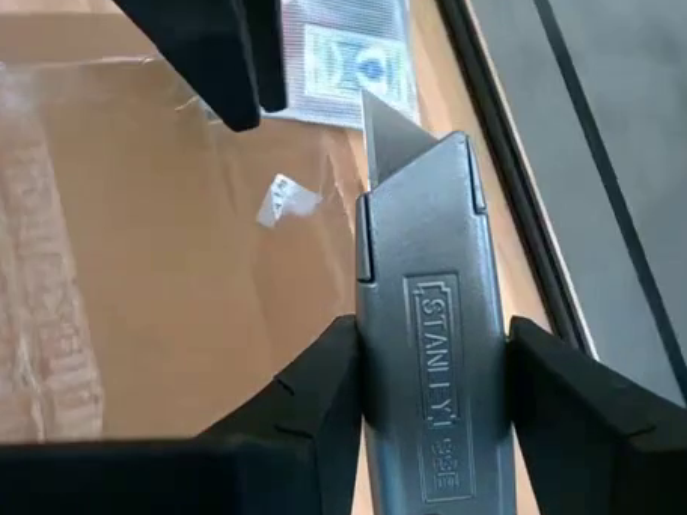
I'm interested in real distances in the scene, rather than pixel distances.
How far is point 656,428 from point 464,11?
1.687 feet

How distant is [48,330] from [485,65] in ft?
1.40

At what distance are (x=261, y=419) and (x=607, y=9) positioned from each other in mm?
2210

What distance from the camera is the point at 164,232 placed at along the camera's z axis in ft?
0.87

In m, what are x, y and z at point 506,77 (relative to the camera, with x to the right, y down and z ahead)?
(0.534, -0.588, 1.542)

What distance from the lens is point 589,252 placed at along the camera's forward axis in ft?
4.87

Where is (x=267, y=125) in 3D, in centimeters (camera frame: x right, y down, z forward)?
(-6.1, -10.8, 40.7)

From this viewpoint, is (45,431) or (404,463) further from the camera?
(45,431)

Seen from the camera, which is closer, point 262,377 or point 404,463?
point 404,463

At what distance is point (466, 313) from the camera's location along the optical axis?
8.9 cm

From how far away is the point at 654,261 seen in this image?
5.111 ft

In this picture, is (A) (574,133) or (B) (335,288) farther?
(A) (574,133)

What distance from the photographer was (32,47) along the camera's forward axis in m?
0.37

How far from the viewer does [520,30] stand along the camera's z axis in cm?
160.6

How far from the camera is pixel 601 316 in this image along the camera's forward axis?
144.1cm

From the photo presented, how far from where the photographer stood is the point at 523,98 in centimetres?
154.3

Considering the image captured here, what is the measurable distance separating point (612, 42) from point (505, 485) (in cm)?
209.8

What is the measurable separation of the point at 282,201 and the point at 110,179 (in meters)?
0.15

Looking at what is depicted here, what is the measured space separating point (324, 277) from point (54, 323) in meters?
0.19

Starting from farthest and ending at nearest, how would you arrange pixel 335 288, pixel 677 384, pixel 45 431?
pixel 677 384, pixel 335 288, pixel 45 431

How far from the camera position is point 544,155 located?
1515 mm

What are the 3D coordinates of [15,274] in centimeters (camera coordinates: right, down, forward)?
(-15.4, 0.8, 24.5)

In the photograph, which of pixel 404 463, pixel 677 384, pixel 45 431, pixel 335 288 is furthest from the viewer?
pixel 677 384
